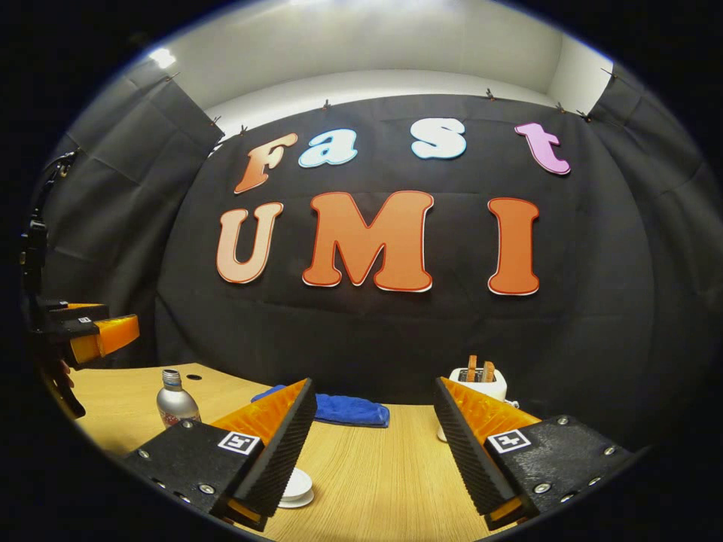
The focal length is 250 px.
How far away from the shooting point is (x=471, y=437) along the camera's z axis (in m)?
0.069

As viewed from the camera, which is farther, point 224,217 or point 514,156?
point 224,217

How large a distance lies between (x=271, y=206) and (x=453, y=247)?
0.628m

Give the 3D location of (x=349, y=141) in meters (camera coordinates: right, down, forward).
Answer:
(-0.051, -0.579, 0.820)

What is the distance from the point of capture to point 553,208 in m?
0.503

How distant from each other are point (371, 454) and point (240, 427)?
40.8 cm

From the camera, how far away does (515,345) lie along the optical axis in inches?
19.47

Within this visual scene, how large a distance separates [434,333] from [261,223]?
2.270 ft

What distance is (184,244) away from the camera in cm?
89.5

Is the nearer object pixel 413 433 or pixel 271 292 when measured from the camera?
pixel 413 433

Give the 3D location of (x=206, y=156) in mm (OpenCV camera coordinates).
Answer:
(-1055, -878, 1204)

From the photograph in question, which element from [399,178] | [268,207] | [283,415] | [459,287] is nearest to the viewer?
[283,415]

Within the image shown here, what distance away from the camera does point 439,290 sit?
1.900 feet

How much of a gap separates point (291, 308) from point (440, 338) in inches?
17.09

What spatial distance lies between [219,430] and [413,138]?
3.095ft

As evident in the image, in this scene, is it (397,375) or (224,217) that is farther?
(224,217)

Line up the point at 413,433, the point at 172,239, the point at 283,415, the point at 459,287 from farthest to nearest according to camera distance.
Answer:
the point at 172,239
the point at 459,287
the point at 413,433
the point at 283,415

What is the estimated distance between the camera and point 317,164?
0.819m

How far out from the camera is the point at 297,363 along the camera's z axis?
0.660 meters

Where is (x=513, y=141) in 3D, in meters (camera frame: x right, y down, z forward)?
(0.524, -0.524, 0.605)

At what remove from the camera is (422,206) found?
0.628 meters

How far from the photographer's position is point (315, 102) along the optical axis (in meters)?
1.205

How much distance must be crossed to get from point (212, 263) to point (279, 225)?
0.339 m
